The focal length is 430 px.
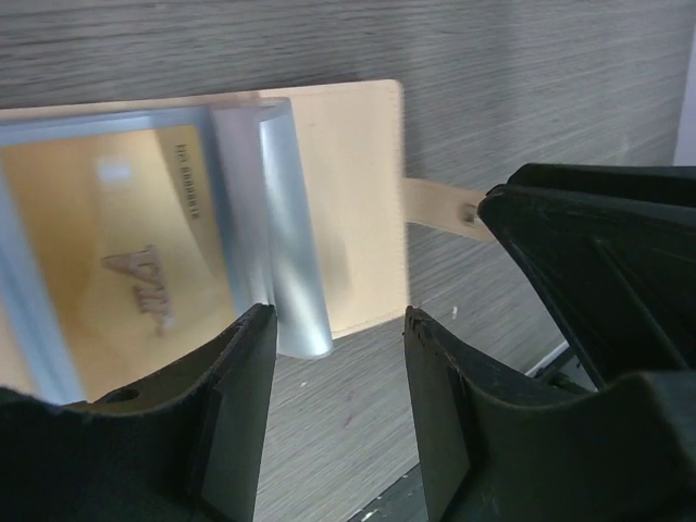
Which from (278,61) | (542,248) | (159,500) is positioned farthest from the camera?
(278,61)

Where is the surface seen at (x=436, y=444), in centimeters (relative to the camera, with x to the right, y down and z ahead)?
(2.0, 4.2, 9.9)

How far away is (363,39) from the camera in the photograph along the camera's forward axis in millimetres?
182

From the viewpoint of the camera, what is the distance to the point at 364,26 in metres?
0.180

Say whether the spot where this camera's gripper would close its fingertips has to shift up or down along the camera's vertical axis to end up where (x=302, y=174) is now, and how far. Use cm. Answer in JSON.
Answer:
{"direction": "up", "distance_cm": 4.9}

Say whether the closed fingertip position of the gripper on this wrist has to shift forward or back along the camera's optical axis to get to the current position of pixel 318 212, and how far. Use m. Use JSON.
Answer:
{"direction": "forward", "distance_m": 0.022}

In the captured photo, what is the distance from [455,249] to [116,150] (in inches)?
7.28

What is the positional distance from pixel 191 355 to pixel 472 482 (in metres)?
0.064

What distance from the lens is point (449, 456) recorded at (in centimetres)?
8.6

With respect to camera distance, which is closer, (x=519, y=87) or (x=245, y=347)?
(x=245, y=347)

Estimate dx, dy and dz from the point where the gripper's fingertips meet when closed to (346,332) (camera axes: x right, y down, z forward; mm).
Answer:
(2, 14, 49)

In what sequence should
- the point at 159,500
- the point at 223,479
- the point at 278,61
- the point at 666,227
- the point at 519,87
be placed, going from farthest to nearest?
1. the point at 519,87
2. the point at 278,61
3. the point at 666,227
4. the point at 223,479
5. the point at 159,500

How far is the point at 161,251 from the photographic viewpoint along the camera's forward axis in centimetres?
14.2

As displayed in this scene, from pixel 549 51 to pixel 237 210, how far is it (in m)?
0.229

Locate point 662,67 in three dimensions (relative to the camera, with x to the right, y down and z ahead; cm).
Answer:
(27.4, -17.1, 36.9)

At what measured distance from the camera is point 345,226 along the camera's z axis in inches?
7.09

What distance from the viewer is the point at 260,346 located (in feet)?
0.393

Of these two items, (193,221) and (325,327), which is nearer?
(193,221)

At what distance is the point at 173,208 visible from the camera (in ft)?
0.466

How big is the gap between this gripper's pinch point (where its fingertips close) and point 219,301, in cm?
4.7

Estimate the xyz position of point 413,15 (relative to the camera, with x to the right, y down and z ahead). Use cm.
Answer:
(3.0, -11.4, 19.4)

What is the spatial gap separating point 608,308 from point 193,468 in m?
0.124

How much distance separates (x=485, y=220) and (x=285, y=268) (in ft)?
0.237

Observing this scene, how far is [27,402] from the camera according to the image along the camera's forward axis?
0.038 meters

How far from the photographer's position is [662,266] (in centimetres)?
11.8

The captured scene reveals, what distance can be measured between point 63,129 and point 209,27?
59mm

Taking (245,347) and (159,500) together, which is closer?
(159,500)
